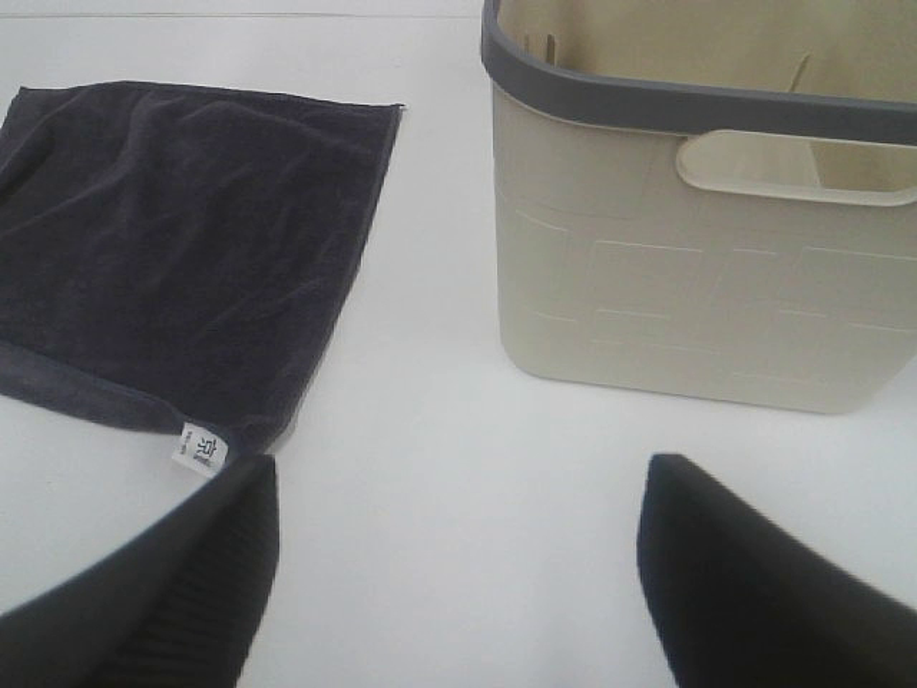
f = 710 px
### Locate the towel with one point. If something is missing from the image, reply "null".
(186, 274)

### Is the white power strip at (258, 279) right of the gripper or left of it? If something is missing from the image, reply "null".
null

